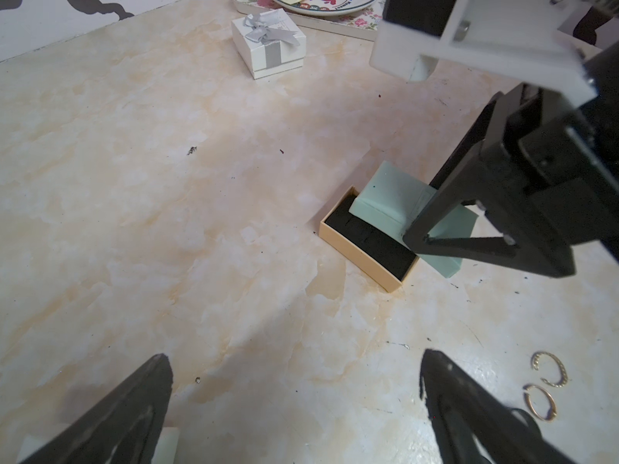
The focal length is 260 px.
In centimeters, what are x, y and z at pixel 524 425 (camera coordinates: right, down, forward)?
(5.1, 4.3, 6.8)

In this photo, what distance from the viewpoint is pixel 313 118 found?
1.005ft

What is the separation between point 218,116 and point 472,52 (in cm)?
26.2

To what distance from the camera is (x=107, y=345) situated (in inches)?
7.34

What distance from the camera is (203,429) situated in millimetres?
172

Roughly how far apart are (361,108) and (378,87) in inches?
1.83

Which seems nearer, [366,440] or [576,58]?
[576,58]

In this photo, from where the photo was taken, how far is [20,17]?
31.9 centimetres

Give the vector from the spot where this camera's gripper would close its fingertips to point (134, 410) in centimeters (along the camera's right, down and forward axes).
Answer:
(-4.6, 0.2, -2.2)

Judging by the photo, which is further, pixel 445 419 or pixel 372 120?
pixel 372 120

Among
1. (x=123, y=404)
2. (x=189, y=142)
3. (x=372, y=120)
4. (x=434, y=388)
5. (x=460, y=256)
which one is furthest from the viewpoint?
(x=372, y=120)

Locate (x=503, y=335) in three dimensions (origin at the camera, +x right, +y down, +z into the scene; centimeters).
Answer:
(15.0, 7.5, 21.6)

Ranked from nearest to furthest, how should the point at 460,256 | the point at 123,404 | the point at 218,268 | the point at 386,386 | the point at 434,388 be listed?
the point at 123,404, the point at 434,388, the point at 460,256, the point at 386,386, the point at 218,268

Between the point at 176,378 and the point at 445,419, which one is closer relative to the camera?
the point at 445,419

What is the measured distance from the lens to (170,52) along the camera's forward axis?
0.35 meters

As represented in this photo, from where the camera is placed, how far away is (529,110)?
4.51 inches

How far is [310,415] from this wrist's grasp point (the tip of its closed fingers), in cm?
10.9

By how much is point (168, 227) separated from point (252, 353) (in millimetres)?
129

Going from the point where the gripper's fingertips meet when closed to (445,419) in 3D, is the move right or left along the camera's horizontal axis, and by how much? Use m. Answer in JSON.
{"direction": "right", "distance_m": 0.049}

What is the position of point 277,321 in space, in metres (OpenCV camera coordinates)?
(-0.026, 0.065, 0.205)

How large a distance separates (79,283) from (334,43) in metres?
0.42

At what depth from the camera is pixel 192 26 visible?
37.7 centimetres

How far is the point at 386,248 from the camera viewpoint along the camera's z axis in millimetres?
215

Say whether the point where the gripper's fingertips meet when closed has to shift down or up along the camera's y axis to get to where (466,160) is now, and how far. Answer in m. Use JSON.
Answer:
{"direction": "up", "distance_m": 0.079}

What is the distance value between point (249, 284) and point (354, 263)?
0.09 meters

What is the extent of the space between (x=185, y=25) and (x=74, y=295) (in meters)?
0.39

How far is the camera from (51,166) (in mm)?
249
